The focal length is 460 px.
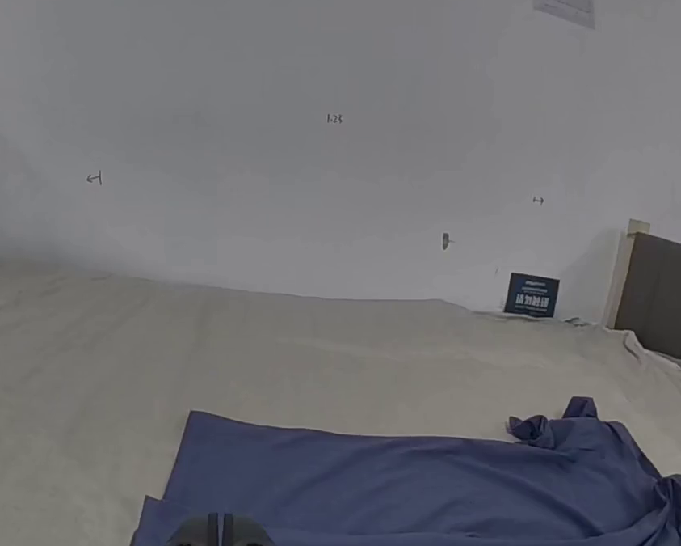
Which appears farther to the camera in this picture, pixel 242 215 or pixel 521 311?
pixel 521 311

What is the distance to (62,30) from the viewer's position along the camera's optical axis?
1.018 metres

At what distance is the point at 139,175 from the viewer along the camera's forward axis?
1.139 meters

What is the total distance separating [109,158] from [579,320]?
1449mm

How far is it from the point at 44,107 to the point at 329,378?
1.094 m

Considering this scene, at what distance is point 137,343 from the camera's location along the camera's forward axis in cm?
69.6

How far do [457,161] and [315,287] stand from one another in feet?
1.719

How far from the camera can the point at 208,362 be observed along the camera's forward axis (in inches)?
26.48

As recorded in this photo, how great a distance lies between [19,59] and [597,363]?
168.5cm

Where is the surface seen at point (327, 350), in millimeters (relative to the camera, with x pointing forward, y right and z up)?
(807, -21, -137)

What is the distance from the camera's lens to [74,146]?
109.8cm

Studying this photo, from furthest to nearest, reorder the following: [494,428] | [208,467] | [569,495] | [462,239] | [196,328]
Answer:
1. [462,239]
2. [196,328]
3. [494,428]
4. [569,495]
5. [208,467]

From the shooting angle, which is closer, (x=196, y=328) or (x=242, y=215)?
(x=196, y=328)

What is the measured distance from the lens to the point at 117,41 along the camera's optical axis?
1.052m

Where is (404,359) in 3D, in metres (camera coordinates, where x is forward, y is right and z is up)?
(0.822, 0.119, -0.153)

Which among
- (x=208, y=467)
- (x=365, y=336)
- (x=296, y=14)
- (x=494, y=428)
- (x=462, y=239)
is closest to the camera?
(x=208, y=467)

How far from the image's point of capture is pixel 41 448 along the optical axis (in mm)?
386

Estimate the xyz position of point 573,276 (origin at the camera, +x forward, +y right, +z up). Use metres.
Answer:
(1.339, 0.732, 0.005)

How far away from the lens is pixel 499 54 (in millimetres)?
1180

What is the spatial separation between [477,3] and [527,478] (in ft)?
3.899

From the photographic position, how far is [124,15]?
3.404 ft

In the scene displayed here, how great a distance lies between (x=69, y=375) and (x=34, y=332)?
0.629 feet

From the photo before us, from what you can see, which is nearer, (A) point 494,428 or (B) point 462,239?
(A) point 494,428
